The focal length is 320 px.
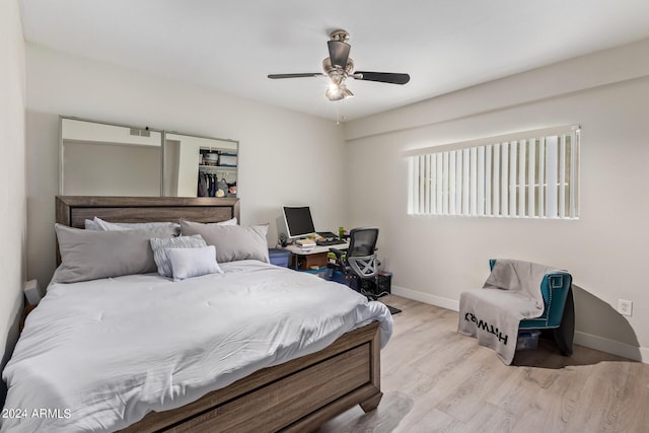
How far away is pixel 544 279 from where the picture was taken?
2.54 meters

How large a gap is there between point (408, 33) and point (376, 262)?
2.37 meters

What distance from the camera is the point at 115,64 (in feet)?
9.68

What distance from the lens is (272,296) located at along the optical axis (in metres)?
1.84

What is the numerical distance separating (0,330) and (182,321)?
0.79 metres

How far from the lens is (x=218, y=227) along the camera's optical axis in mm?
2957

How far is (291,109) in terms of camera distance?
14.0ft

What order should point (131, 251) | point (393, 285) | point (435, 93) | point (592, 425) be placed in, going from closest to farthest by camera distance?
point (592, 425)
point (131, 251)
point (435, 93)
point (393, 285)

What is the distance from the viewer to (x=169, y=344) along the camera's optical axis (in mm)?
1252

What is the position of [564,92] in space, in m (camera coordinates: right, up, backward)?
(2.15, 1.11, -2.84)

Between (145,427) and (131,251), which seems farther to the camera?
(131,251)

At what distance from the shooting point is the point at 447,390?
7.02 feet

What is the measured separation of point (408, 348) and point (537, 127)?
2.43 meters

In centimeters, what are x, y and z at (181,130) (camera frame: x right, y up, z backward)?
(-153, 92, -338)

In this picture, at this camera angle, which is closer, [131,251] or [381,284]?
[131,251]

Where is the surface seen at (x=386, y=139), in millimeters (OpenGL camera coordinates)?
(874, 1080, -4445)

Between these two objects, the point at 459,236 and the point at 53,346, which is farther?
the point at 459,236

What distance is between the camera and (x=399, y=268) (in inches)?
170

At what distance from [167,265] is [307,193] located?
8.12ft

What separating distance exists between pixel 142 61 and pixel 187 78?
46cm

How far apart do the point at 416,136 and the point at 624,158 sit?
6.68 feet

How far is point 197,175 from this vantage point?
3.44 m

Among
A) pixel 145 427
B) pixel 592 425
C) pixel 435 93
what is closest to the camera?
pixel 145 427
